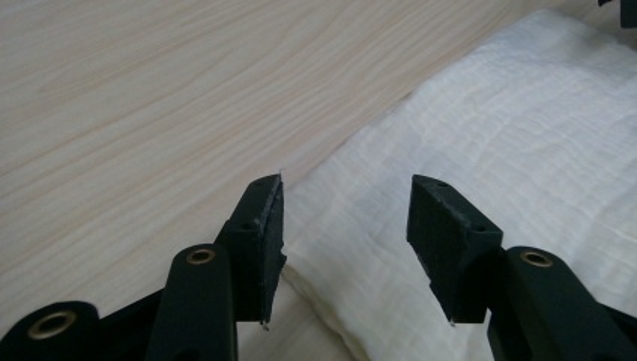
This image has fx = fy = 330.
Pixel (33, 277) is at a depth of 14 cm.
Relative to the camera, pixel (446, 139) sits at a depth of 19 cm.
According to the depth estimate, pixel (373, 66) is 22 cm from the camera.
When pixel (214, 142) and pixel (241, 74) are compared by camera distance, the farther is pixel (241, 74).
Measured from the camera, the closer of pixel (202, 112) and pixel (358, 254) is pixel (358, 254).
